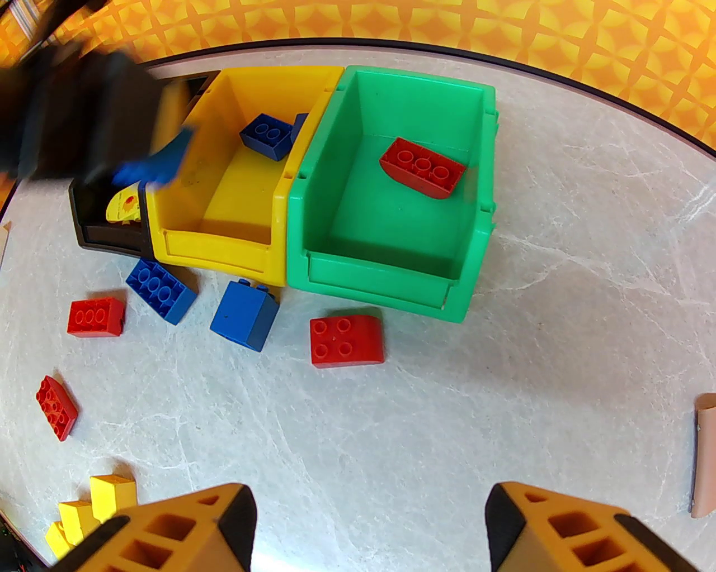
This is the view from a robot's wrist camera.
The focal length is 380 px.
- is the red lego at pixel column 347, row 340 down or up from the green container at pixel column 369, row 239 in the photo? one word answer
- Down.
- Say right or left: where is the red lego at pixel column 347, row 340 relative to the gripper jaws in the photo?
- Left.
